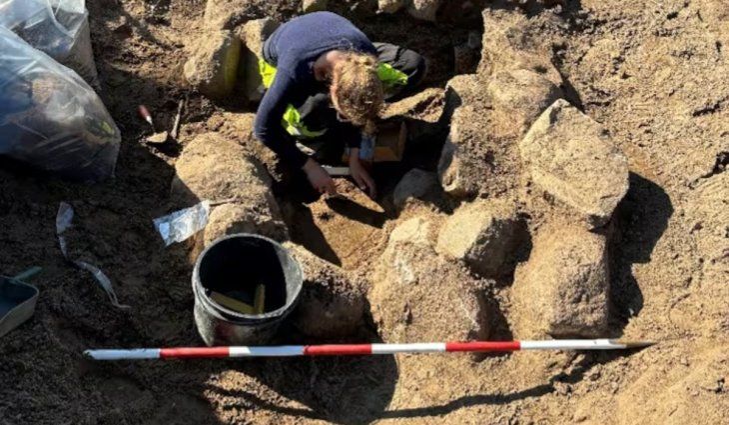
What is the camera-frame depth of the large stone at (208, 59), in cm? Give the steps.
Edge pixels: (218, 30), (218, 97)
Physical size across the view ≈ 34.8 cm
Size in pixels = 97 − 30 = 67 px
Focal length ≈ 770 px
Distance = focal length × physical size / size in pixels = 770 × 34.8 / 67 = 399.9 cm
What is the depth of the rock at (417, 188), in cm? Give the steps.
Edge pixels: (392, 196), (436, 178)
Physical size across the view ≈ 22.7 cm
Size in pixels = √((436 − 392)² + (196 − 178)²) = 48 px
Distance = focal length × physical size / size in pixels = 770 × 22.7 / 48 = 364.1 cm
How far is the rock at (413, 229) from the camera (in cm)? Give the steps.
Edge pixels: (389, 235), (433, 234)
Physical size across the view ≈ 19.1 cm
Size in pixels = √((433 − 389)² + (235 − 234)²) = 44 px
Distance = focal length × physical size / size in pixels = 770 × 19.1 / 44 = 334.3 cm
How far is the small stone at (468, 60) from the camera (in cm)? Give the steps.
Edge pixels: (465, 43), (465, 74)
Physical size across the view ≈ 16.7 cm
Size in pixels = 74 − 43 = 31 px
Distance = focal length × physical size / size in pixels = 770 × 16.7 / 31 = 414.8 cm
